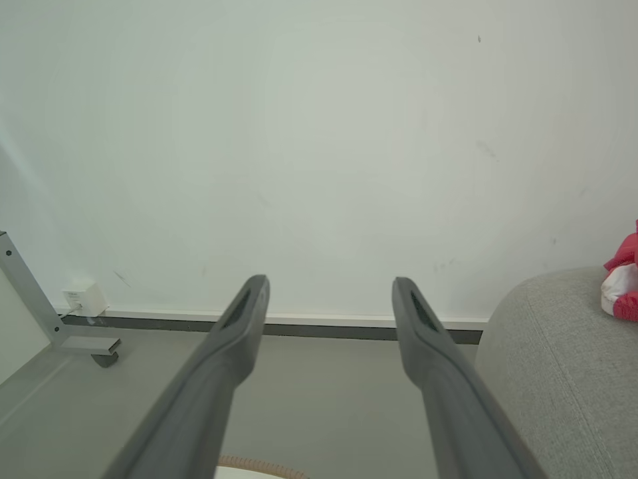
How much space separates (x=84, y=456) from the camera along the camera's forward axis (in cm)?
61.3

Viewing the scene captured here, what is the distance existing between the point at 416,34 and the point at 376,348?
0.624 m

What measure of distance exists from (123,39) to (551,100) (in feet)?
2.433

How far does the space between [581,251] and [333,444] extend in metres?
0.580

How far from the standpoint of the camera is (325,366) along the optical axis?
2.392ft

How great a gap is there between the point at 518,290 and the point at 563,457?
8.48 inches

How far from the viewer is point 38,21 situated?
64.8 cm

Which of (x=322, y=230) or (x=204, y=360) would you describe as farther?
(x=322, y=230)

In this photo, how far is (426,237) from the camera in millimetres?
633

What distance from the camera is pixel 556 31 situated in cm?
45.2

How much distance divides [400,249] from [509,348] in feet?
1.121

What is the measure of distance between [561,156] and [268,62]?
0.512m

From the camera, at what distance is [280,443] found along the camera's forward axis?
57.9 cm

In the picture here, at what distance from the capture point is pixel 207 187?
27.88 inches

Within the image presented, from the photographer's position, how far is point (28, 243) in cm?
92.8

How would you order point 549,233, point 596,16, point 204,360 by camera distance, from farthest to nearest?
point 549,233
point 596,16
point 204,360

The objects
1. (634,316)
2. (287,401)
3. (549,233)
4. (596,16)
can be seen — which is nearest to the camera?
(634,316)

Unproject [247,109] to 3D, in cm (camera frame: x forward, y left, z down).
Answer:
(61.7, 13.1, -23.7)

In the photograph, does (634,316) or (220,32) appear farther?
(220,32)

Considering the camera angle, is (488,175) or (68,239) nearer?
(488,175)

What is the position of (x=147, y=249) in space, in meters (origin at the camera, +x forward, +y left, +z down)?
(0.826, 0.428, 0.025)

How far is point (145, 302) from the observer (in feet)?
3.000

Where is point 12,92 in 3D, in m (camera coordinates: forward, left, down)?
(0.730, 0.671, -0.321)
